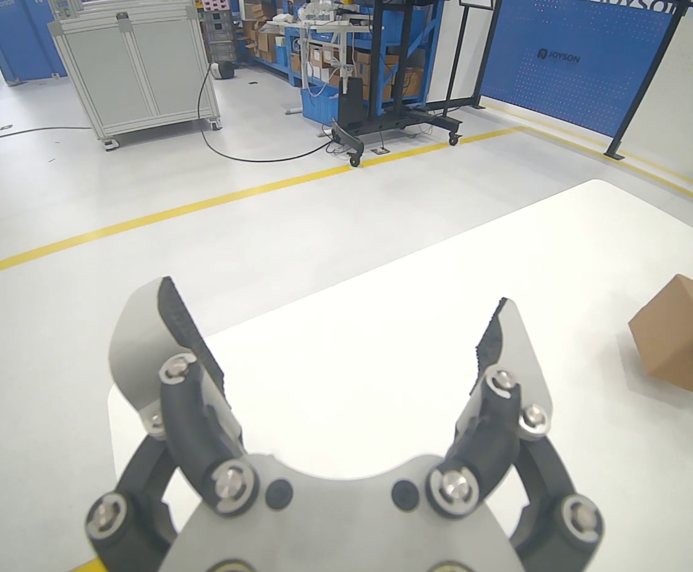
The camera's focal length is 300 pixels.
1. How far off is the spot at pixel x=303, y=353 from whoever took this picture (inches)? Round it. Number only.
13
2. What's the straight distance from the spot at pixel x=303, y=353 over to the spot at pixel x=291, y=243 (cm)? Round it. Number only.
119
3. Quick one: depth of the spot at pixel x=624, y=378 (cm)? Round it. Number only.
32
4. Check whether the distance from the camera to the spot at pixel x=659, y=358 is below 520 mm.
yes
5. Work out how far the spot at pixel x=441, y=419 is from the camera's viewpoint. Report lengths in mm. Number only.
277
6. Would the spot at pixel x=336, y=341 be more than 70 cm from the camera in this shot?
no
